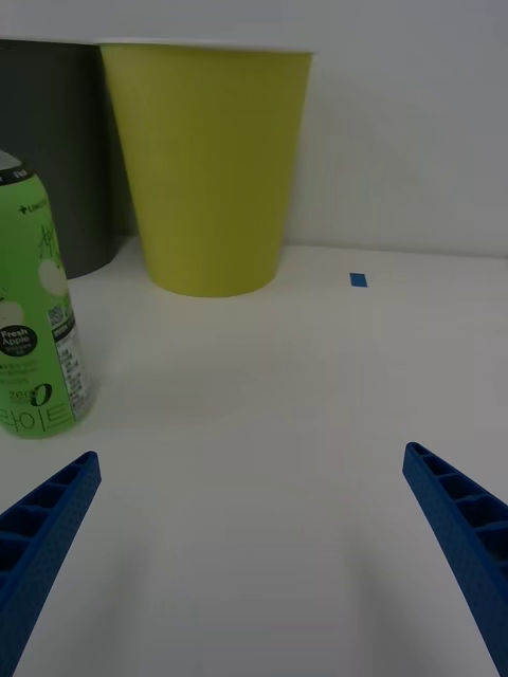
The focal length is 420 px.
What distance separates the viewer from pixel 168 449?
0.904ft

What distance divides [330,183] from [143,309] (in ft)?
0.991

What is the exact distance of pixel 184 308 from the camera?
1.421 feet

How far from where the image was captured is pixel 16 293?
0.220 meters

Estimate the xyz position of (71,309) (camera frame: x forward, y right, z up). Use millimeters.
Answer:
(263, -113, 21)

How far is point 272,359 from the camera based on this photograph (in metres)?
0.363

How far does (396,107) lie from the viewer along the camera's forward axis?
490 mm

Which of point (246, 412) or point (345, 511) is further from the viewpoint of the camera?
point (246, 412)

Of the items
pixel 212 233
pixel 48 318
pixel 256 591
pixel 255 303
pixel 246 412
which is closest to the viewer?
pixel 256 591

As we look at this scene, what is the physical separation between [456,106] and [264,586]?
541 mm

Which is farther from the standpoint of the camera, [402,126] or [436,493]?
[402,126]

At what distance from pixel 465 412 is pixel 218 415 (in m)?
0.187

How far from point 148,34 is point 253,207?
260 mm

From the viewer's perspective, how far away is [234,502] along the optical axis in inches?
9.56

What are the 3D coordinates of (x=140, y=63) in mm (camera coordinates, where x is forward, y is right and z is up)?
(322, -86, 218)

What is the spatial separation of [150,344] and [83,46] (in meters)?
0.283

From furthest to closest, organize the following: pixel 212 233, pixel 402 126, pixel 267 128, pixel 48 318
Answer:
pixel 402 126, pixel 212 233, pixel 267 128, pixel 48 318

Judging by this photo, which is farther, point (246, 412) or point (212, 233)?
point (212, 233)

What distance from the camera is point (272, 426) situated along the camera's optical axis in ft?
0.971

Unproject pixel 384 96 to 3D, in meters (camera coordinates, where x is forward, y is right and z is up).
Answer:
(0.485, 0.159, 0.289)

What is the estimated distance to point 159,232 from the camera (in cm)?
42.0

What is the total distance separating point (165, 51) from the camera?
0.310m

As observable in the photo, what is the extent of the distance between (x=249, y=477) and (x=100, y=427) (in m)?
0.111
